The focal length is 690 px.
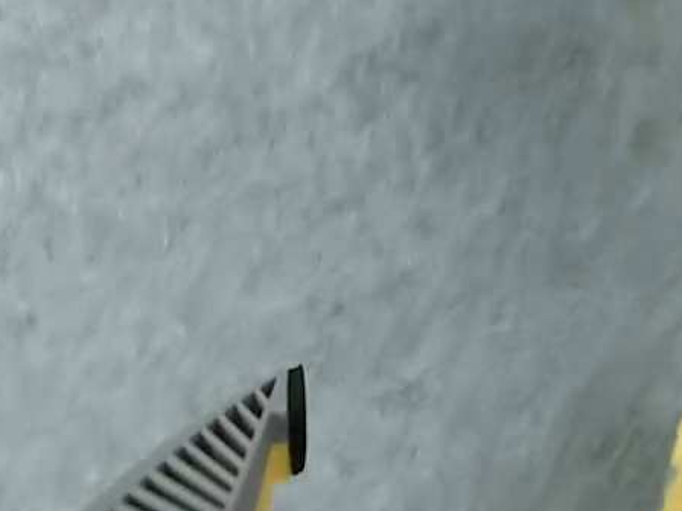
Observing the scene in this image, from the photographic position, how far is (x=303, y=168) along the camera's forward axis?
0.819 feet

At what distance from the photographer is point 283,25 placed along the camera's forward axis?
9.80 inches

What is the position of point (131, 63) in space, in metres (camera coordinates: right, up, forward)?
(-0.076, 0.069, 0.253)

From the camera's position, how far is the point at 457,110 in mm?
246

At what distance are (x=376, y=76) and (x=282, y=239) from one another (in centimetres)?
6.6

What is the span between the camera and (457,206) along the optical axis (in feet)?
0.811

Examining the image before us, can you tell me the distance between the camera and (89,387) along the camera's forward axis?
0.255 m

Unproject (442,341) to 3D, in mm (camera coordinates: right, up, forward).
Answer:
(36, -31, 248)

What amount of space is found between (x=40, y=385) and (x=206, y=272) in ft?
0.248

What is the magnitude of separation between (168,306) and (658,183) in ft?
0.587

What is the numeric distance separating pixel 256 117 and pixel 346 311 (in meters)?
0.077

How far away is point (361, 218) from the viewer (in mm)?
249

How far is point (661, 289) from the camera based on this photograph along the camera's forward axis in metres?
0.244

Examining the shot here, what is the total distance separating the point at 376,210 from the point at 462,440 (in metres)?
0.088

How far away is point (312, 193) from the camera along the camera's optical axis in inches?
9.83

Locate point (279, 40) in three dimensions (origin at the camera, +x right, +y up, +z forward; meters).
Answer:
(-0.022, 0.076, 0.249)

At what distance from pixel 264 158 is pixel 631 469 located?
0.561 feet

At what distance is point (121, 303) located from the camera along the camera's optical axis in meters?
0.254
